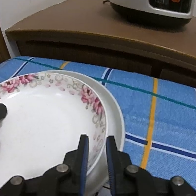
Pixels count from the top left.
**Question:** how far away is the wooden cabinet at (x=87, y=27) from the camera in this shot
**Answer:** 275 millimetres

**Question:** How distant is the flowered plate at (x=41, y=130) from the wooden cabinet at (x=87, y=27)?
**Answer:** 217 millimetres

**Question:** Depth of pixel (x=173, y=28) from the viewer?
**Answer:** 295 millimetres

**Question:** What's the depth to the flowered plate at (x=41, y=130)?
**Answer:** 158 millimetres

